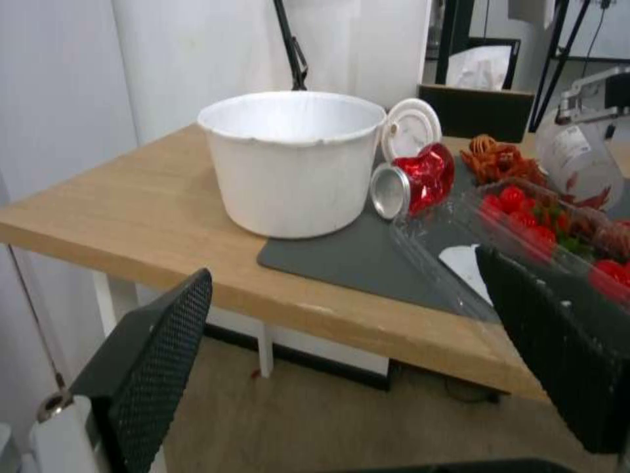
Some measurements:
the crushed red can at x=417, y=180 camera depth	39.1 cm
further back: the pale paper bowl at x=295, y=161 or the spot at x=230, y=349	the spot at x=230, y=349
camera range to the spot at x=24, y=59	77.6 cm
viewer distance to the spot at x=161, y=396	8.3 cm
